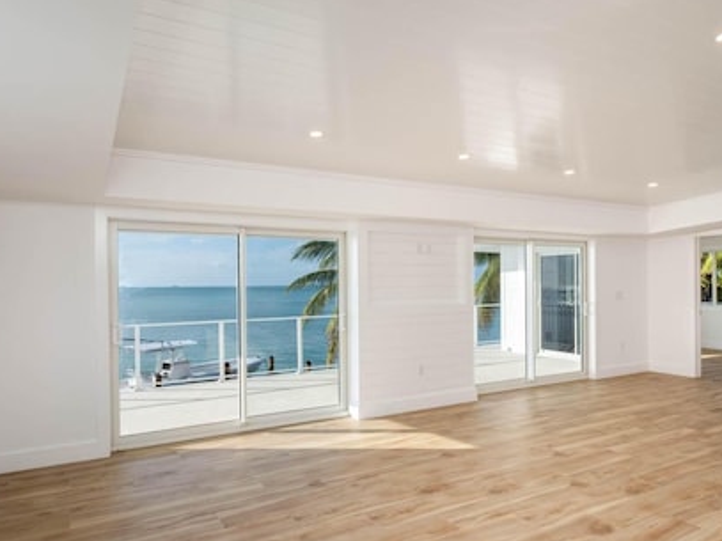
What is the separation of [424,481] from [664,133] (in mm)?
3153

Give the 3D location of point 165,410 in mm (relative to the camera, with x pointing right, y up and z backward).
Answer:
(-2081, -1492, -5124)

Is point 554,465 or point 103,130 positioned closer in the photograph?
point 103,130

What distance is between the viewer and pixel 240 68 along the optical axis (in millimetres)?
2511

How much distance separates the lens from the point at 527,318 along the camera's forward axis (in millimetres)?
6774

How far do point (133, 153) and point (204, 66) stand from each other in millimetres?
1651

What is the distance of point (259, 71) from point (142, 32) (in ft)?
1.99

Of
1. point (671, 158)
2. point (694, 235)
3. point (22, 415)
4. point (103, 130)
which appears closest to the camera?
point (103, 130)

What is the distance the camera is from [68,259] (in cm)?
390

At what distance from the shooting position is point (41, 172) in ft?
9.84

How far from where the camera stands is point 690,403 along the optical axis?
222 inches

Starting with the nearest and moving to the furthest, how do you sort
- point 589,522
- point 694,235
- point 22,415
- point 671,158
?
point 589,522 → point 22,415 → point 671,158 → point 694,235

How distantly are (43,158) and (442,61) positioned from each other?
2.25m

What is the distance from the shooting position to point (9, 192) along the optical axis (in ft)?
11.3

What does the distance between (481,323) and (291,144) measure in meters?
3.83

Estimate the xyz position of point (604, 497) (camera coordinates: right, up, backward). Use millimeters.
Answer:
(1545, -1454, -3160)

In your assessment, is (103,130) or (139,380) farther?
(139,380)

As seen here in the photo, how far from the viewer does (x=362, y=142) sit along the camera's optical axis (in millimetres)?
3814

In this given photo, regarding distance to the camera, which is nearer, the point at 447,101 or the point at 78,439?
the point at 447,101

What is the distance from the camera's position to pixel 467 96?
3000 mm

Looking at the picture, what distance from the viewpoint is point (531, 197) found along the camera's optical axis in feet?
19.8

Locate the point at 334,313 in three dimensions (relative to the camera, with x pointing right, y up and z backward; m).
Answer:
(-0.30, -0.47, -5.35)

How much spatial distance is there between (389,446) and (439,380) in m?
1.59
